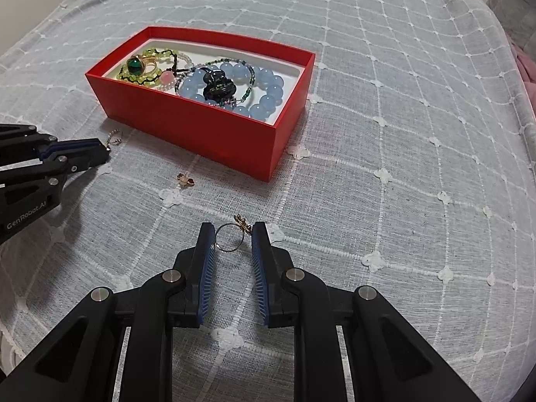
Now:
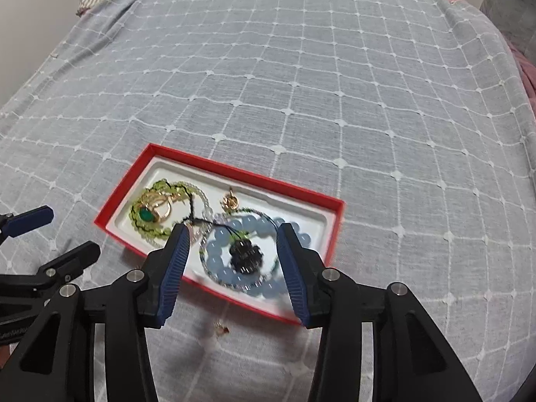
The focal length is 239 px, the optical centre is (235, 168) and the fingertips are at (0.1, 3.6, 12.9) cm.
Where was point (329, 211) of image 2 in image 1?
[302, 66]
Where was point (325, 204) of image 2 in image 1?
[299, 60]
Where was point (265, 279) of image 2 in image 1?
[236, 104]
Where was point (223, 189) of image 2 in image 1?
[206, 53]
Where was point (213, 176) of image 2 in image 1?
[199, 44]
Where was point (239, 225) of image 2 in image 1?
[216, 69]
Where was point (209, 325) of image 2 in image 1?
[173, 176]
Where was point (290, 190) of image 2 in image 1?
[267, 48]
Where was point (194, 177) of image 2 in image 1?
[182, 48]
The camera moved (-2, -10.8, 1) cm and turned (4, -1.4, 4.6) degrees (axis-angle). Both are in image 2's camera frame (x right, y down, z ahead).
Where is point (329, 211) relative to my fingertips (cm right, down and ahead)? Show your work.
Same point in image 1: (302, 66)
Lens distortion: too large to triangulate
Estimated depth ~ 17.2 cm
Right of the camera ~ 7.3 cm
Down from the camera ~ 3.4 cm
From the fingertips = (right, down, depth) - fingertips = (7.3, 3.4, 17.2) - (0.1, 3.6, 12.9) = (7.2, -0.2, 4.3) cm
Between the fingers? no
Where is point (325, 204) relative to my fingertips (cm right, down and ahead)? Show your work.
Same point in image 1: (299, 60)
Lens distortion: too large to triangulate
Estimated depth ~ 17.1 cm
Right of the camera ~ 6.9 cm
Down from the camera ~ 2.8 cm
From the fingertips = (right, down, depth) - fingertips = (6.9, 2.8, 17.1) - (0.1, 3.6, 12.9) = (6.8, -0.8, 4.2) cm
Between the fingers? no
